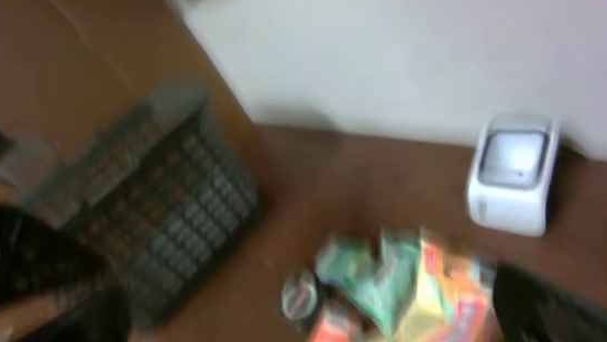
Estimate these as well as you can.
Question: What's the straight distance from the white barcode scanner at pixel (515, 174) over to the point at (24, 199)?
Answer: 81.7 centimeters

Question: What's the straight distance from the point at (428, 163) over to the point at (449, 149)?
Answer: 4.5 centimeters

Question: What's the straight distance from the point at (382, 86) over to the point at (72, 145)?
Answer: 71.0 centimeters

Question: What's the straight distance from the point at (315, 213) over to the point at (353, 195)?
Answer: 8.0 centimeters

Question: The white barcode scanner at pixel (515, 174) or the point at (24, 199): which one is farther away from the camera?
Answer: the point at (24, 199)

